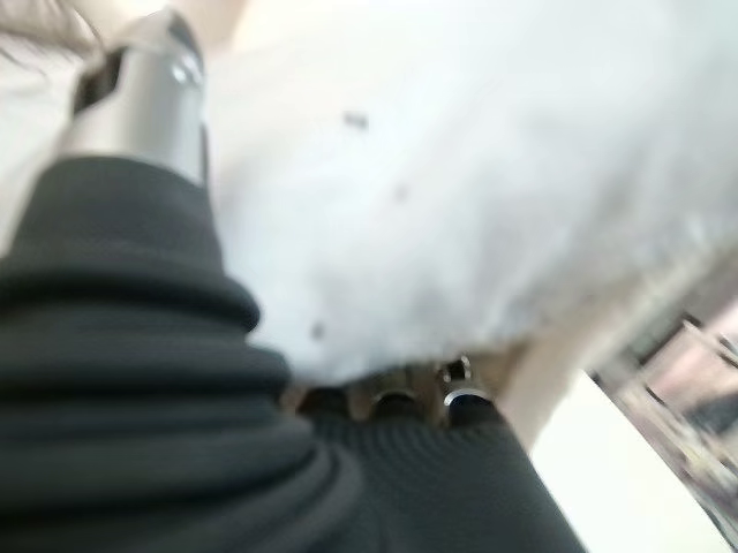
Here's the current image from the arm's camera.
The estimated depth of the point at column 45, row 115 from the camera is 61.6 cm.
